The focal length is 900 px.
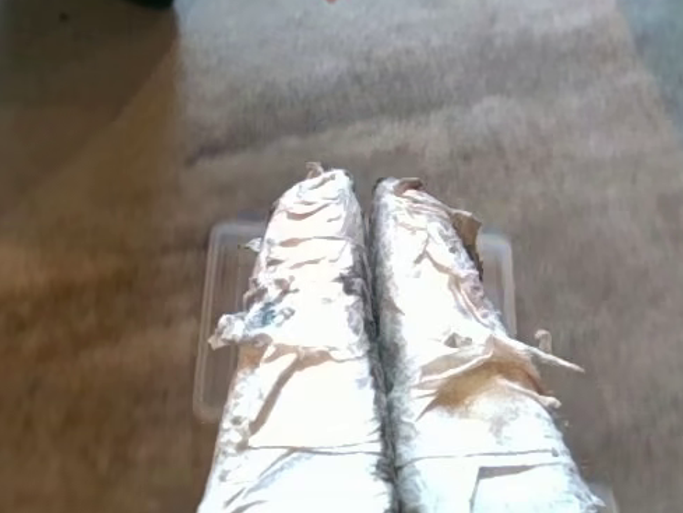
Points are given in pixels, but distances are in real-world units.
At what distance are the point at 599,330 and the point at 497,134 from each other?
21.6cm

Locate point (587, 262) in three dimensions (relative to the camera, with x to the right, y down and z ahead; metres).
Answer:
(0.220, 0.006, 0.831)

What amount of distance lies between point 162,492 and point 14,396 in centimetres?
15.2

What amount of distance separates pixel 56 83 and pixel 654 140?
0.593 metres

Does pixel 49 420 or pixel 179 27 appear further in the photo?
pixel 179 27

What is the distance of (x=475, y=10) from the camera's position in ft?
3.160

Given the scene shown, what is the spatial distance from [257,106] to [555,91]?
0.298 m

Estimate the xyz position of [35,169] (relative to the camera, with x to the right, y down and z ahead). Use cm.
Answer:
(-29.2, -8.1, 84.1)

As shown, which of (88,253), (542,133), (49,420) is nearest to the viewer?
(49,420)

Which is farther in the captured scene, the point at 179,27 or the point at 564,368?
the point at 179,27

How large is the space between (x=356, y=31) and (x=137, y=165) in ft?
0.893

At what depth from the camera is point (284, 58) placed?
918 millimetres

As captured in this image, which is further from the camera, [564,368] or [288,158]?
[288,158]

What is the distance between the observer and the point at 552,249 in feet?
2.733

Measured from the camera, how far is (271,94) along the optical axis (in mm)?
896

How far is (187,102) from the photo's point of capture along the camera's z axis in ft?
2.904

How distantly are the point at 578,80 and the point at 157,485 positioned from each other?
57.1cm

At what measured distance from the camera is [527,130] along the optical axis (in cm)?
89.4

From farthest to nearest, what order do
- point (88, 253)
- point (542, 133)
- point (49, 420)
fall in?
point (542, 133), point (88, 253), point (49, 420)

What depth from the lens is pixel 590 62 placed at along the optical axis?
0.939m

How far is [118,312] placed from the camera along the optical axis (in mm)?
778

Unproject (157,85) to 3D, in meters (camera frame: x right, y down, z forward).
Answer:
(-0.186, -0.169, 0.894)

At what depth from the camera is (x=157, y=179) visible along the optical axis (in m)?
0.843
